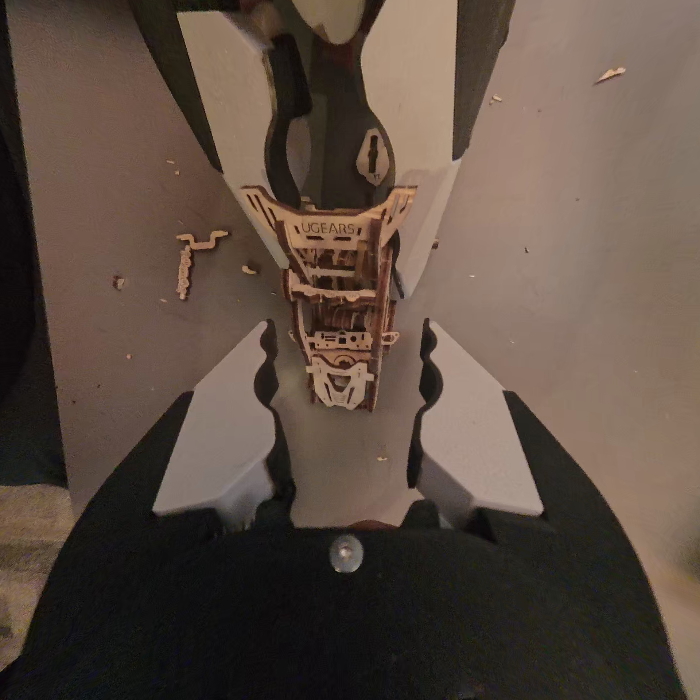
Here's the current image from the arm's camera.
Work out how far the surface at (256, 53) is from the camera's viewpoint. approximately 8.4 cm
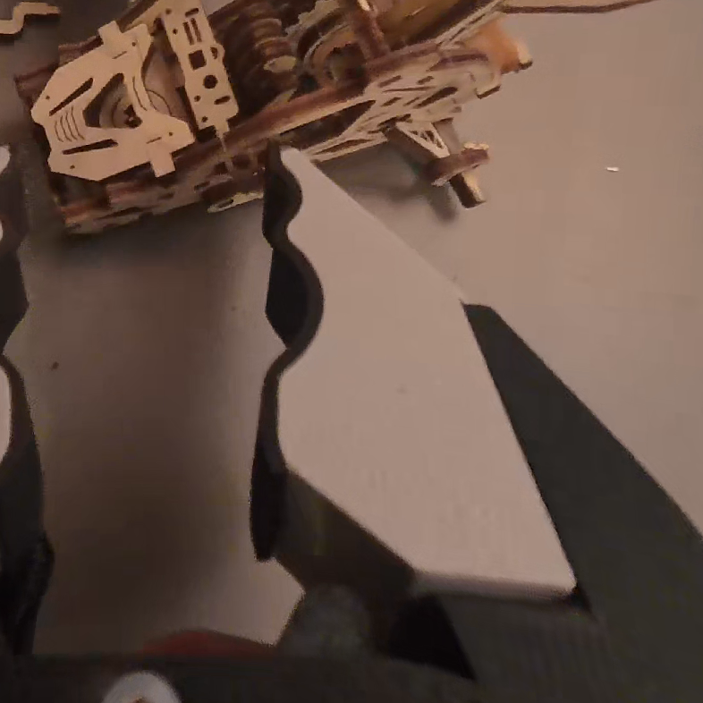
Work out how far the surface at (651, 315) is from the camera's viewpoint. approximately 19.3 cm
